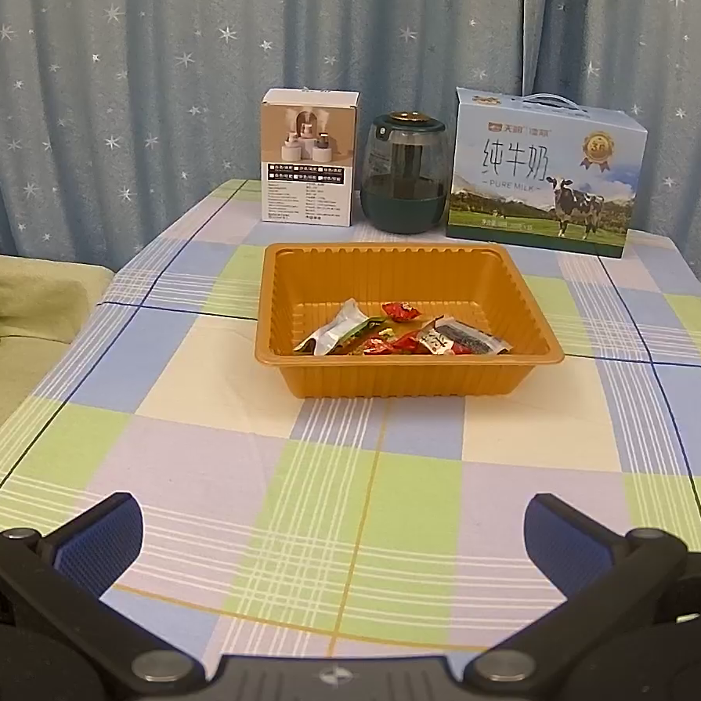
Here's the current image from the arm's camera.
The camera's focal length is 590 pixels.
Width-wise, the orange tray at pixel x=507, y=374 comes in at 10.7 inches.
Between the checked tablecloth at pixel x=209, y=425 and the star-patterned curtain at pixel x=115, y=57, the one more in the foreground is the checked tablecloth.
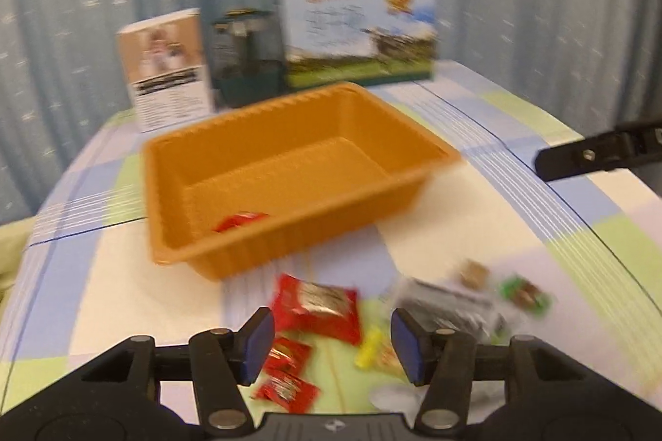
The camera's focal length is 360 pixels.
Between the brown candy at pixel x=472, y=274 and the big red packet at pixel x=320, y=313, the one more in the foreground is the big red packet.
